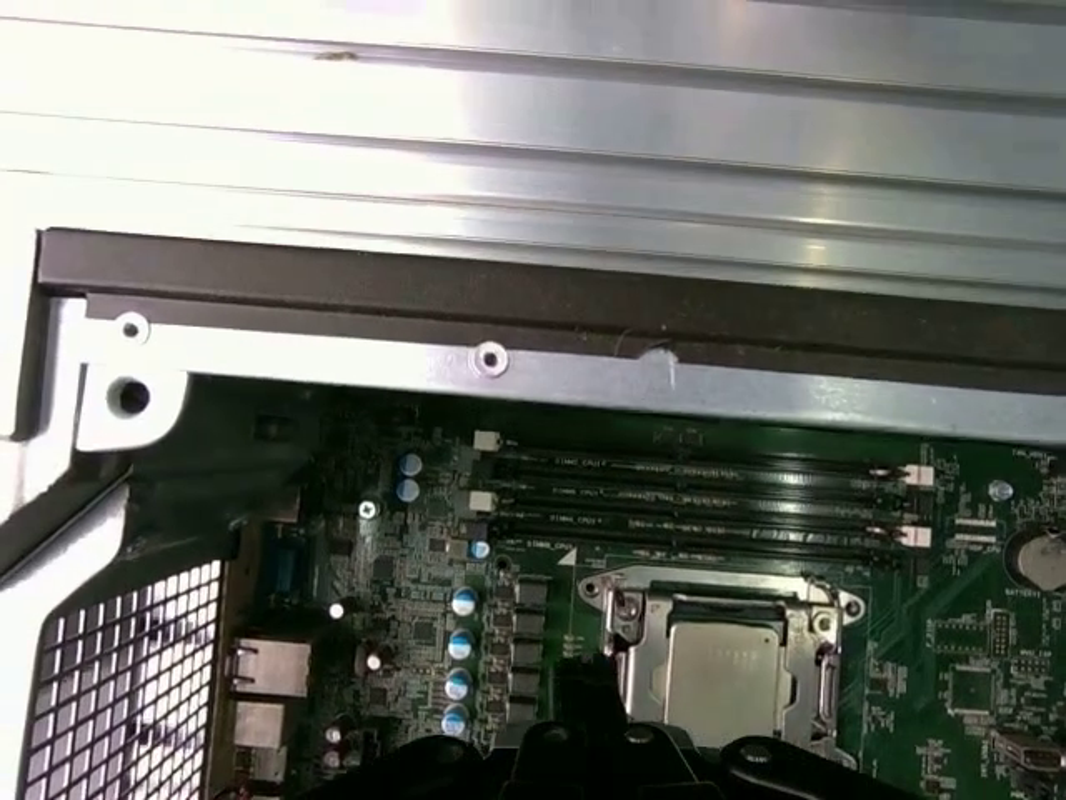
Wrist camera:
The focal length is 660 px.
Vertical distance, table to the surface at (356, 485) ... 2.6 cm
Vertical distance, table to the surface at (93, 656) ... 12.2 cm
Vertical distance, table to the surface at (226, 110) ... 0.0 cm
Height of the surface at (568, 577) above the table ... 2.6 cm
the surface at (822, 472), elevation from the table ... 2.7 cm
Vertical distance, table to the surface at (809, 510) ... 2.7 cm
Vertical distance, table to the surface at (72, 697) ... 12.8 cm
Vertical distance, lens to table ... 26.4 cm
